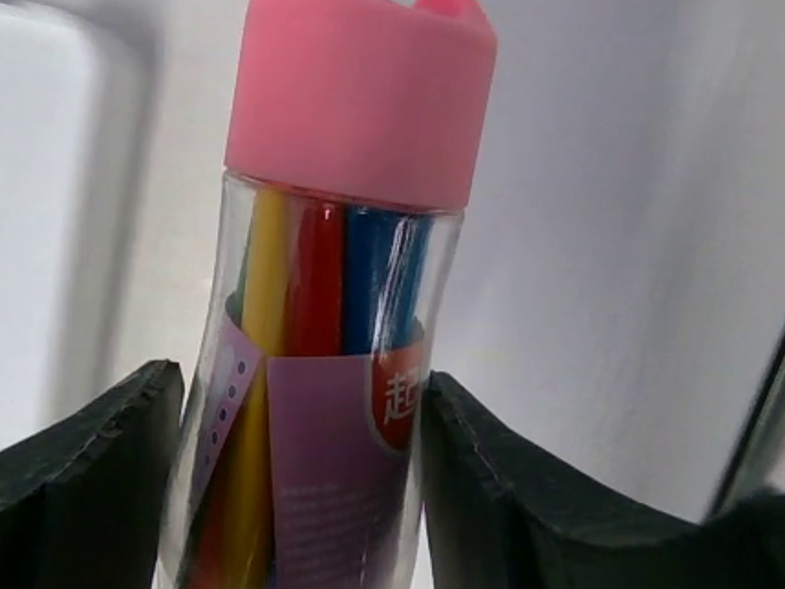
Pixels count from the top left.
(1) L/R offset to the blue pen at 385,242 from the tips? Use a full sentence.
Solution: Relative to the jaws, the side-to-side position of the blue pen at 385,242 is 1.5 cm right.
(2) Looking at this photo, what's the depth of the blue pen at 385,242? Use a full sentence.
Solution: The blue pen at 385,242 is at a depth of 11.2 cm.
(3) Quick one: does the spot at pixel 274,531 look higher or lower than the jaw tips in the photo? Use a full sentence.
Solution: In the photo, the spot at pixel 274,531 appears lower than the jaw tips.
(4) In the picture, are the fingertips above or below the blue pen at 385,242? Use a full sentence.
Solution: The fingertips appear below the blue pen at 385,242 in the picture.
